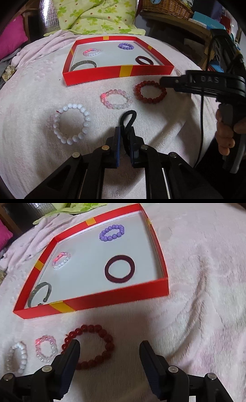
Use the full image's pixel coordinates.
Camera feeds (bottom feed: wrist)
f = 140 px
**Question:** What is the depth value of the red box at (x=117, y=294)? Round it. Don't use digits.
**Answer:** fifteen centimetres

**Question:** Estimate, in the real 3D scene, the distance from pixel (x=39, y=258) to the red box at (x=117, y=294). Round it. Don't use digits.
**Answer:** twenty-six centimetres

**Question:** Tell me the distance from the camera to pixel (x=34, y=368). Round it. Don't use digits.
**Answer:** fifteen centimetres

**Question:** Tell which is farther away: pixel (x=93, y=354) or pixel (x=166, y=372).
**Answer:** pixel (x=93, y=354)

**Question:** Which sits in front relative to the camera, pixel (x=39, y=258) or pixel (x=176, y=294)?
**Answer:** pixel (x=176, y=294)

**Question:** Would you say pixel (x=83, y=338) sits under 10 centimetres away from the camera?
**Answer:** nope

